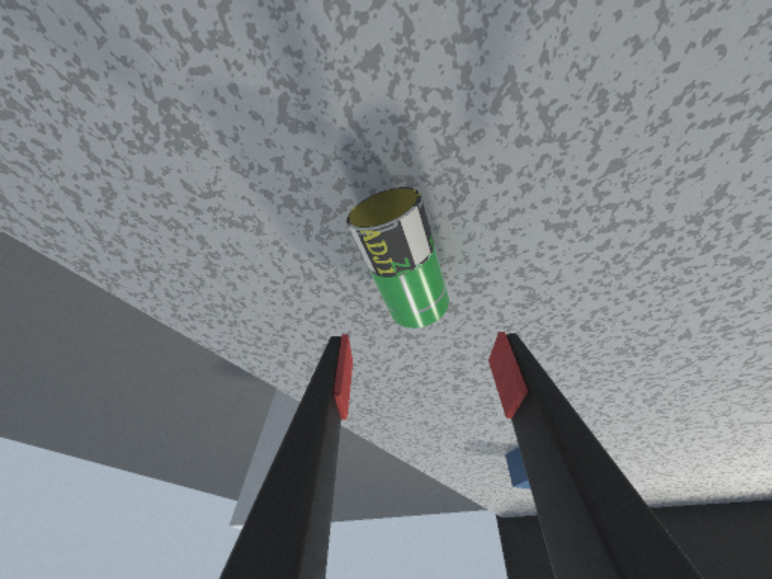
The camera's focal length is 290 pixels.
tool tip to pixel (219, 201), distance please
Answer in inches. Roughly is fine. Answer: 5 inches
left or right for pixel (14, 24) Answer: left
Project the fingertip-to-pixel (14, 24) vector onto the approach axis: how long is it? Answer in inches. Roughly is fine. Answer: 3 inches
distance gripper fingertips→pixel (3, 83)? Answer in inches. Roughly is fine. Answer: 7 inches
